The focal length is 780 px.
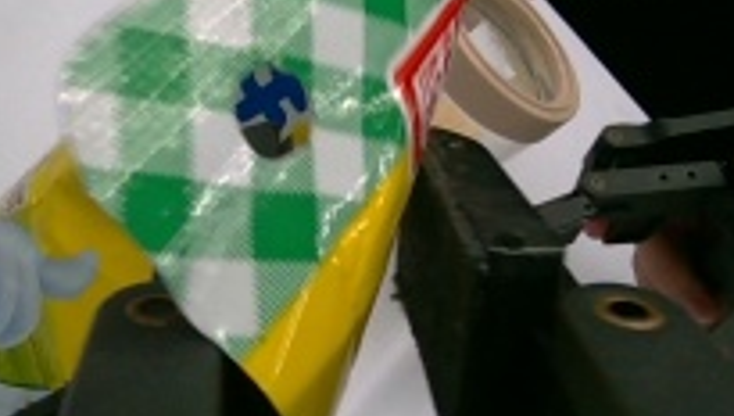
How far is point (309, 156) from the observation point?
0.084 m

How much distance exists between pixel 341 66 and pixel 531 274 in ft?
0.099

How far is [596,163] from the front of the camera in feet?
0.946

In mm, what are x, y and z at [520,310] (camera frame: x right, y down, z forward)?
(15, 10, 80)

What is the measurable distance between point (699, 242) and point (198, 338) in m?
0.264

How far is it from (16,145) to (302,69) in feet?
0.656

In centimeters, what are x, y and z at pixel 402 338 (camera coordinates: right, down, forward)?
(1.4, 5.4, 33.2)

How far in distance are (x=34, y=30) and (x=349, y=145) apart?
23.5 cm

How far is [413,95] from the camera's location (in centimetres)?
9.4

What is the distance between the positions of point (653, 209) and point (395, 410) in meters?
0.121

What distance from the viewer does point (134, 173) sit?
0.077 meters

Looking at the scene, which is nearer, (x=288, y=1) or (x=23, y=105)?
(x=288, y=1)

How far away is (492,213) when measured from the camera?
0.087 m

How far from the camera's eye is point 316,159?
0.084 metres

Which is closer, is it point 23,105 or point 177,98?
point 177,98

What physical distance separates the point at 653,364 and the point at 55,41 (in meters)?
0.267

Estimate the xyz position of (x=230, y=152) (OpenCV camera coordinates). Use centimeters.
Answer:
(-1.5, -0.6, 8.1)

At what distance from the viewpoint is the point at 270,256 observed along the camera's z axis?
8.1 centimetres

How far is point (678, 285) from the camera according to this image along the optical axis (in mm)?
305

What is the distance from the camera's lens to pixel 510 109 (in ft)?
0.962
